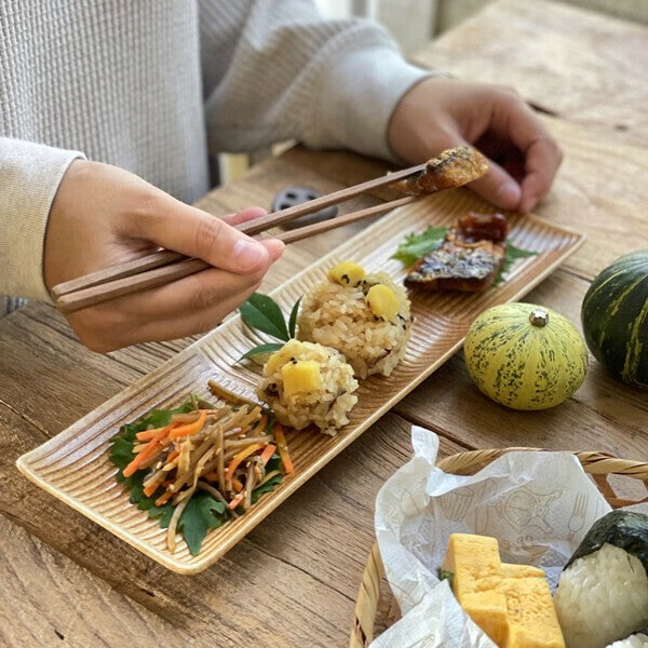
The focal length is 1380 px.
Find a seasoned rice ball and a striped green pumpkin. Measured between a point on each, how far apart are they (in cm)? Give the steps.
Seasoned rice ball: pixel (359, 318), depth ≈ 78.5 cm
Striped green pumpkin: pixel (525, 355), depth ≈ 75.4 cm
Difference across the image ≈ 9.2 cm
Depth difference = 78.5 - 75.4 = 3.1 cm
Total distance = √(difference across the image² + depth difference²) = √(9.2² + 3.1²) = 9.7 cm
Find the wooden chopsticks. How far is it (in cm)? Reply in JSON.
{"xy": [185, 265], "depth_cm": 73.3}
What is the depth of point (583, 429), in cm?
77.1
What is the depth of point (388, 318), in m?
0.787
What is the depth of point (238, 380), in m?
0.790
